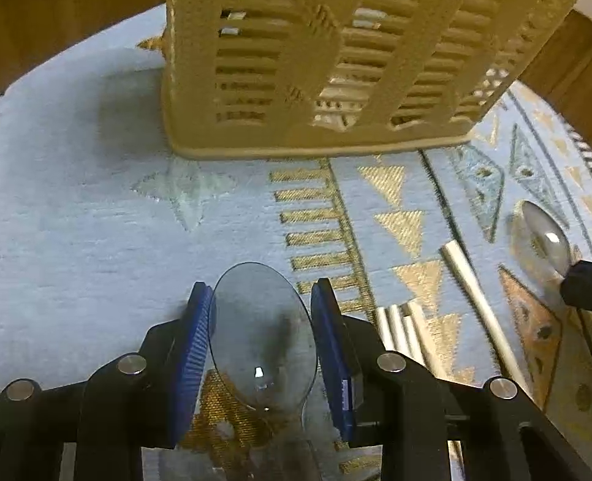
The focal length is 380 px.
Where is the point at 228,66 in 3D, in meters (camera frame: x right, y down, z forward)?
(-0.023, -0.060, 0.120)

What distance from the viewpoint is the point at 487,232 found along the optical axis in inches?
7.33

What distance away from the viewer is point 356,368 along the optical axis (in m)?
0.08

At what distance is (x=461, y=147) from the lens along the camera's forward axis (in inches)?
8.25

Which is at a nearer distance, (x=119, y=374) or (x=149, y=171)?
(x=119, y=374)

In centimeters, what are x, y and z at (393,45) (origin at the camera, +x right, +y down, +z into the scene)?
(3.7, -7.1, 12.2)

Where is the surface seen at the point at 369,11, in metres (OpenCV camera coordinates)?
(0.026, -0.074, 0.106)

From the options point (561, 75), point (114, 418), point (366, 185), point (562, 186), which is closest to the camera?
point (114, 418)

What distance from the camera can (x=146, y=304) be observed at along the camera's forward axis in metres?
0.13

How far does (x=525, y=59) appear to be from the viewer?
0.491ft

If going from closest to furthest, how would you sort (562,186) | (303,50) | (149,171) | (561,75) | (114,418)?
(114,418)
(303,50)
(149,171)
(562,186)
(561,75)

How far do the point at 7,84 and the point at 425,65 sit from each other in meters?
0.39

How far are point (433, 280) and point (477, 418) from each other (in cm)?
10.0

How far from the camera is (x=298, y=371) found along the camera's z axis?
0.13 m

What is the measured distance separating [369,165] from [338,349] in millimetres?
118

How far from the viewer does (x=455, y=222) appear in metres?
0.18

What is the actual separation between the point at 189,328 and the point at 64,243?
0.08 meters

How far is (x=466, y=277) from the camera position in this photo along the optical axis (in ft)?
0.55

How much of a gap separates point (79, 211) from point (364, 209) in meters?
0.12

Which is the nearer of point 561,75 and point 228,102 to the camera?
point 228,102

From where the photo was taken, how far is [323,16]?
0.11 meters

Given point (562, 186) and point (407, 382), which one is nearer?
point (407, 382)

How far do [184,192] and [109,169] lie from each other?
0.04 metres
